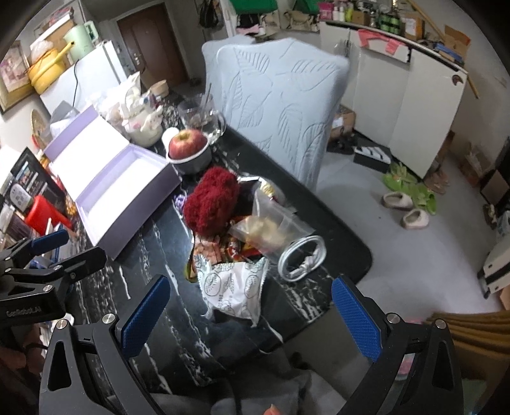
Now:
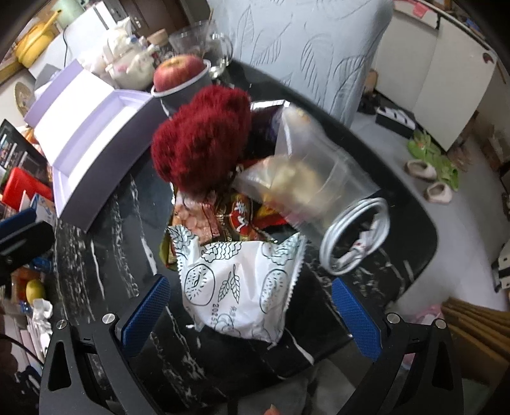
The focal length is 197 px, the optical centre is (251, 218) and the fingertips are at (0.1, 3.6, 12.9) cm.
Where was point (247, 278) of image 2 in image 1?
[237, 280]
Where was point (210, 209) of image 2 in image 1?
[216, 246]
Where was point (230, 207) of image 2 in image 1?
[227, 244]
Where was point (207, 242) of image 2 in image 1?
[214, 264]
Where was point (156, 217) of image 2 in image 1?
[175, 251]
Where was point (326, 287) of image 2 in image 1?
[286, 290]
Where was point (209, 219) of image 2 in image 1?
[215, 251]
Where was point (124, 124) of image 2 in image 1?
[148, 183]
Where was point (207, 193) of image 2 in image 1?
[214, 237]
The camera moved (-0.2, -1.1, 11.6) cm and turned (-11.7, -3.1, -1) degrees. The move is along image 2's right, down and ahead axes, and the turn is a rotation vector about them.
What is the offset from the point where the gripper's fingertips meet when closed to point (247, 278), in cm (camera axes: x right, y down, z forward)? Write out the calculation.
Same point in image 1: (237, 280)
Lens distortion: small
Without the rotation = (237, 280) rotated by (11.7, 3.1, 1) degrees = (247, 238)
Parallax in y = 238 − 278 = -40 px
Pixels from centre = 238 − 218 = 20 px
Depth = (focal length × move down − pixels from centre × move ahead) ÷ parallax = (197 × (-1.1) − 20 × 11.6) ÷ (-40) = (-216.7 − 232) ÷ (-40) = -448.7 ÷ (-40) = 11.2 cm
Right of the camera = (x − centre x) × depth ÷ focal length = (247 − 251) × 11.2 ÷ 197 = -0.2 cm
Down from the camera = (y − centre y) × depth ÷ focal length = (278 − 218) × 11.2 ÷ 197 = 3.4 cm
Offset = (right, down, depth) − fingertips = (-0.2, 3.4, 11.2) − (0.1, 3.6, 12.9) = (-0.3, -0.2, -1.7) cm
Is that point where the fingertips would close? yes
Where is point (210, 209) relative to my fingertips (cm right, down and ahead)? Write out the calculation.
Same point in image 1: (216, 246)
Lens distortion: small
Without the rotation = (216, 246) rotated by (11.7, 3.1, 1) degrees = (227, 205)
Parallax in x = 227 − 210 = 17 px
Pixels from centre = 227 − 251 = -24 px
Depth = (focal length × move right − pixels from centre × move ahead) ÷ parallax = (197 × (-0.2) − (-24) × 11.6) ÷ 17 = (-39.4 − (-278.4)) ÷ 17 = 239 ÷ 17 = 14.1 cm
Right of the camera = (x − centre x) × depth ÷ focal length = (210 − 251) × 14.1 ÷ 197 = -2.9 cm
Down from the camera = (y − centre y) × depth ÷ focal length = (209 − 218) × 14.1 ÷ 197 = -0.6 cm
Offset = (right, down, depth) − fingertips = (-2.9, -0.6, 14.1) − (0.1, 3.6, 12.9) = (-3.0, -4.2, 1.2) cm
Is that point where the fingertips would close? no
